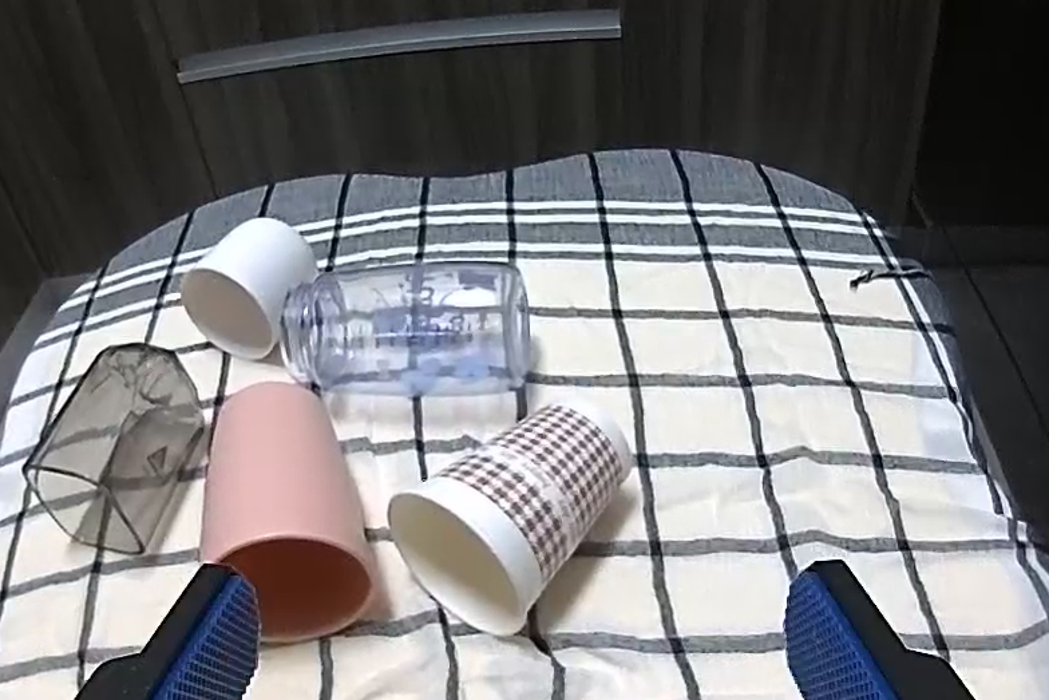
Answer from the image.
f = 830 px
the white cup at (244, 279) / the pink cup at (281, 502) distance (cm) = 16.9
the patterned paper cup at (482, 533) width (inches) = 2.3
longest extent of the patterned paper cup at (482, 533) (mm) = 107
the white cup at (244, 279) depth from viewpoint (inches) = 17.3
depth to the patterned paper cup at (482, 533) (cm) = 30.0
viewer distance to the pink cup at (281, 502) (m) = 0.318
